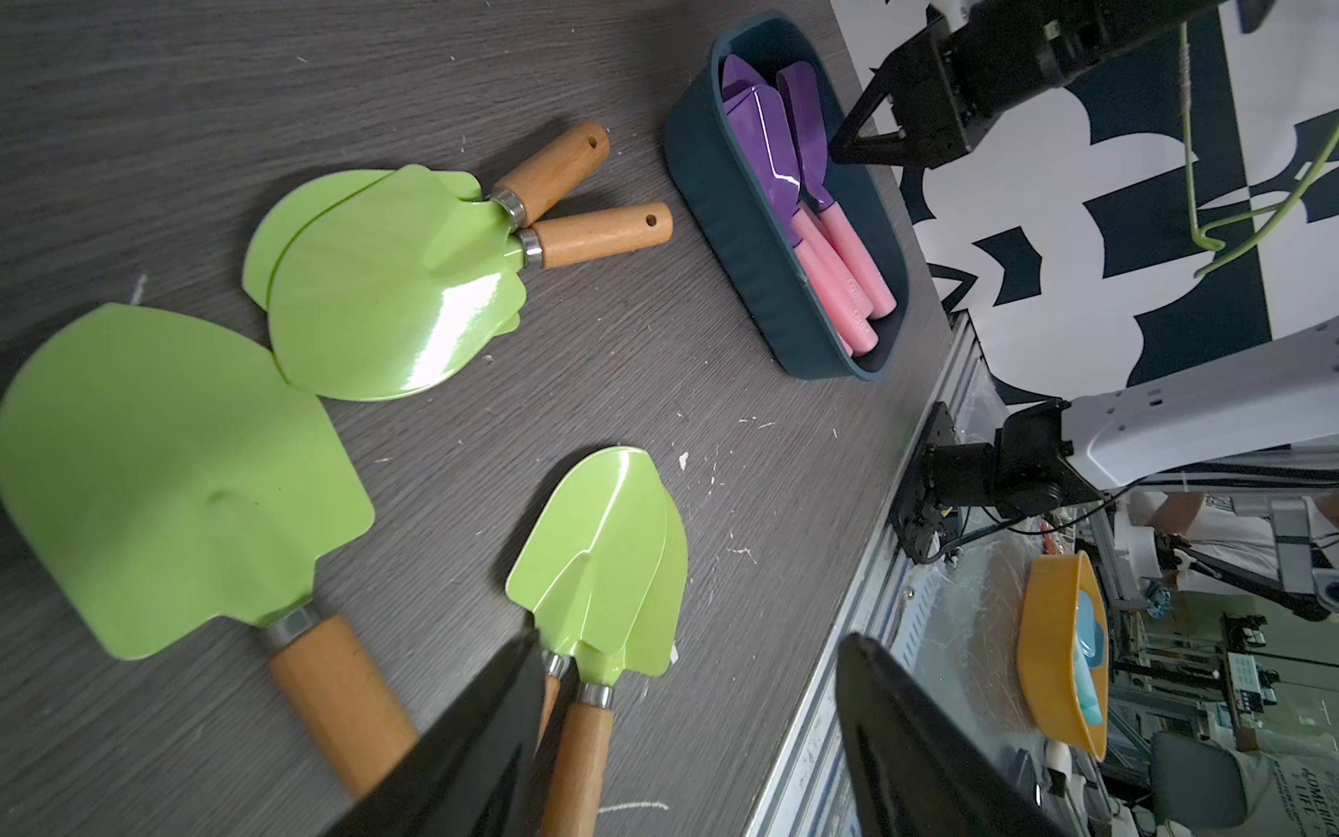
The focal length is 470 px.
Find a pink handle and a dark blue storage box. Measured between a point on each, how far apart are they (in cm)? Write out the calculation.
Pink handle: pixel (834, 224), depth ≈ 37.4 cm
Dark blue storage box: pixel (708, 167), depth ≈ 29.1 cm
Gap in the image plane ≈ 10.5 cm
Depth gap = 37.4 − 29.1 = 8.3 cm
Straight-line distance = √(gap in the image plane² + depth gap²) = √(10.5² + 8.3²) = 13.4 cm
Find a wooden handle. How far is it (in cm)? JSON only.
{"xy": [337, 690], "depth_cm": 15.3}
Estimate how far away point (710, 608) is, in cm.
29.4
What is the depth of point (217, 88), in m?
0.172
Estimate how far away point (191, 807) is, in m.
0.144
